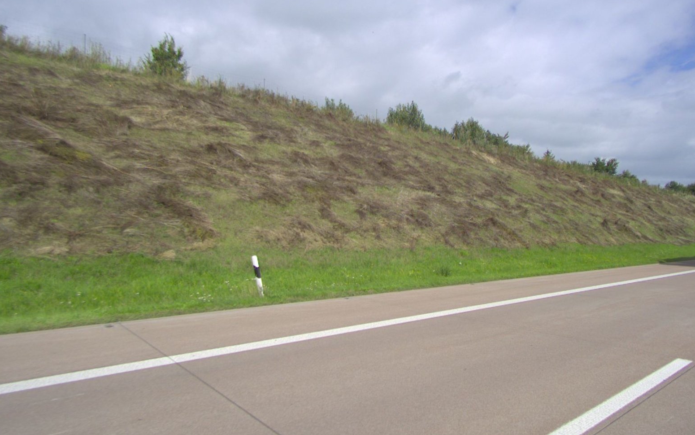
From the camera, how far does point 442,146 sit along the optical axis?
38.2 metres

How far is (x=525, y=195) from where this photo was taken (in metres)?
35.0

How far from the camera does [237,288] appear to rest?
384 inches

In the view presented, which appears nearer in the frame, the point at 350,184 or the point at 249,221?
the point at 249,221

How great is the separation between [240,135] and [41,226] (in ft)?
38.2

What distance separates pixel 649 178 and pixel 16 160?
89.0 m

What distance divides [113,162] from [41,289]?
6.98 m

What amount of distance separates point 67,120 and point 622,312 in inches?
739

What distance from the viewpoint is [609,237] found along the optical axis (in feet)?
112

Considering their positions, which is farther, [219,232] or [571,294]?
[219,232]

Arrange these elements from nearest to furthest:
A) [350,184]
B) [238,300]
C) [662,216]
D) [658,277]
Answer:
1. [238,300]
2. [658,277]
3. [350,184]
4. [662,216]

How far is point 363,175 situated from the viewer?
24574mm

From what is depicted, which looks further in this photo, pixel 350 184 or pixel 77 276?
pixel 350 184

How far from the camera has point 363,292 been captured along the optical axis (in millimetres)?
10984

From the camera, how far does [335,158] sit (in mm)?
24971

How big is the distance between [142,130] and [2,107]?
15.2 ft

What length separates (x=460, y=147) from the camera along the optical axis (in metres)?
40.3

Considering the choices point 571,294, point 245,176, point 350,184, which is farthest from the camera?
point 350,184

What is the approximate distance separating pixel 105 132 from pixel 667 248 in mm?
41519

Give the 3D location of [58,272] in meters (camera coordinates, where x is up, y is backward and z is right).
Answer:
(-1.26, -10.76, -6.92)

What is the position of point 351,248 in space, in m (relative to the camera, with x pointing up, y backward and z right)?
(-1.16, -17.17, 0.16)

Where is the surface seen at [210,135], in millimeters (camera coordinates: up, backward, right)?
(3663, -21088, -6389)

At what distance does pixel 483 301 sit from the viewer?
958cm
